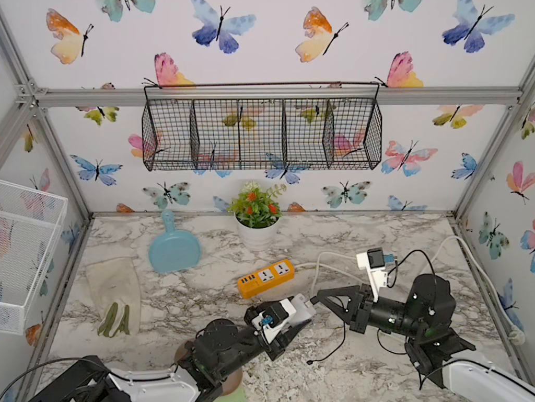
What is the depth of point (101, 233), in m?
1.19
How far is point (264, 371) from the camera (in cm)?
91.3
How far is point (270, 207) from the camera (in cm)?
102.7
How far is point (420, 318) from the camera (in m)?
0.65
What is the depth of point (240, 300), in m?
1.04
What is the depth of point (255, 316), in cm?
72.8
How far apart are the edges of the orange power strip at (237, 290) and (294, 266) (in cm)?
16.8
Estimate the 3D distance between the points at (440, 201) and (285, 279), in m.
0.58
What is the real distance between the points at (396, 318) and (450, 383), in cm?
13.1
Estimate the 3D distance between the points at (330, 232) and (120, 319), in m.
0.64
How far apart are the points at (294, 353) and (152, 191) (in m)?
0.65
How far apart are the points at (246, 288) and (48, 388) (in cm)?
60.0
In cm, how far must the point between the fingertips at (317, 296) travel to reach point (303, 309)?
3.6
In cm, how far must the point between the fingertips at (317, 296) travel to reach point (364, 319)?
10.5
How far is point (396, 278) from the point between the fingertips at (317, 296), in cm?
14.7
